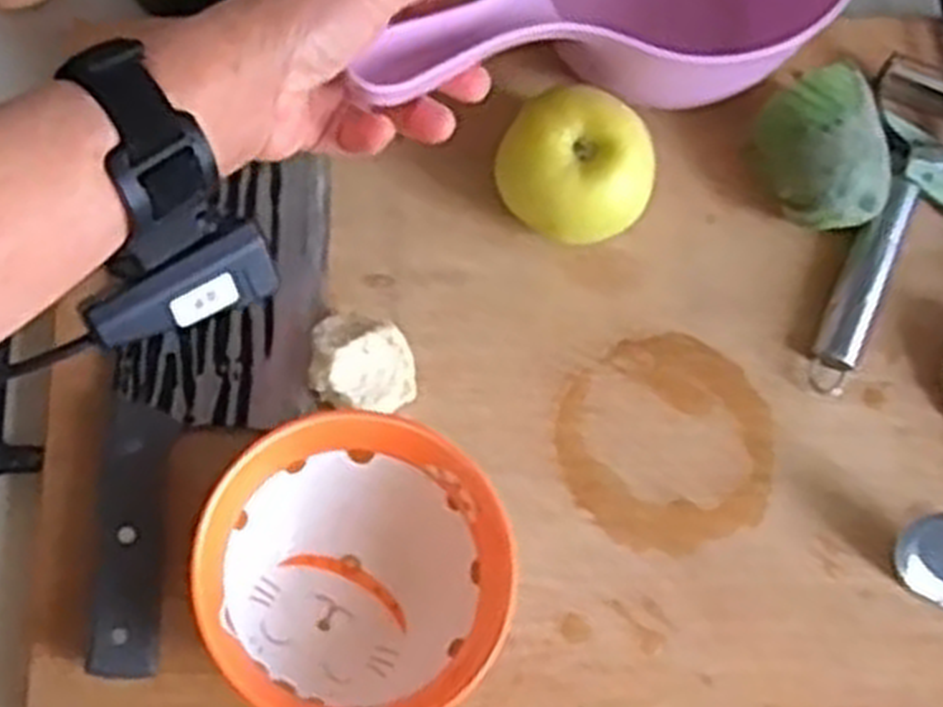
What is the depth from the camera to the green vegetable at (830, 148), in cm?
55.5
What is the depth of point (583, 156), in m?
0.52
